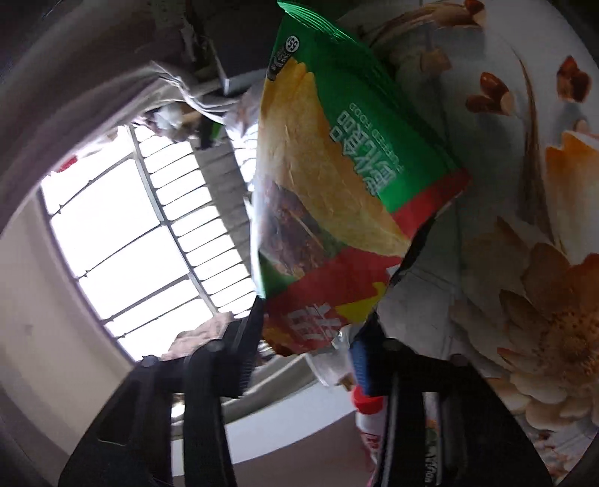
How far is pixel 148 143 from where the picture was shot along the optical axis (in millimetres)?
1400

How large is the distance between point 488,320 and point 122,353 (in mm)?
2929

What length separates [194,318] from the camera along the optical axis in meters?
2.02

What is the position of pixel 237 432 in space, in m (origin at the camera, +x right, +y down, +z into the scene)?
(-0.396, 1.071, 0.982)

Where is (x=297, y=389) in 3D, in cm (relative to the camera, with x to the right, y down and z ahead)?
(-4.8, 85.3, 120.6)

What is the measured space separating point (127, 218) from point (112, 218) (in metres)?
0.17

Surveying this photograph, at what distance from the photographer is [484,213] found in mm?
77

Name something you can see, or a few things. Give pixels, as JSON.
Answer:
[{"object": "red bottle cap", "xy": [369, 406]}, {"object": "barred window", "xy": [149, 239]}]

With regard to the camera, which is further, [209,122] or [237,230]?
[237,230]

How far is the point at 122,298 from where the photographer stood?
5.621 ft

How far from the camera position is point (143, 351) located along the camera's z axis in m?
1.90

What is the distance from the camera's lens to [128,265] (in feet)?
5.52

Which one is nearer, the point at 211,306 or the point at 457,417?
the point at 457,417

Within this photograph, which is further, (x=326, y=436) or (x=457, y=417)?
(x=326, y=436)

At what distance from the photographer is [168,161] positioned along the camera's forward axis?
1.52m

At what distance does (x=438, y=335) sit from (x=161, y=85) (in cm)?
97.9

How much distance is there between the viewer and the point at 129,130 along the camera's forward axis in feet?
4.21

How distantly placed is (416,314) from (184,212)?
6.258 feet
